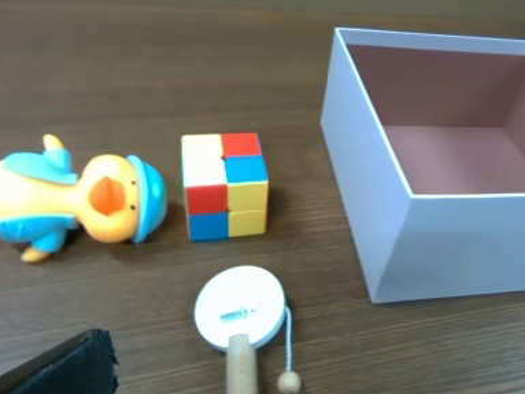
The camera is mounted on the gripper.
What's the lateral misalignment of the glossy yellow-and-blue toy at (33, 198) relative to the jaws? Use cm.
Just about 16.3 centimeters left.
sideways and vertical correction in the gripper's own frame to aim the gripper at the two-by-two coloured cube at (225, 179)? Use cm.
Move 6.1 centimeters left and 3.6 centimeters down.
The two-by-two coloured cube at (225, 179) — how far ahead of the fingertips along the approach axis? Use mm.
172 millimeters ahead.
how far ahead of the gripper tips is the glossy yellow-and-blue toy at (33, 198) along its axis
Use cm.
14.8 centimeters forward.
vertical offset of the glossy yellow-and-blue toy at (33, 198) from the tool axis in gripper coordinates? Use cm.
Shift 3.7 centimeters down.
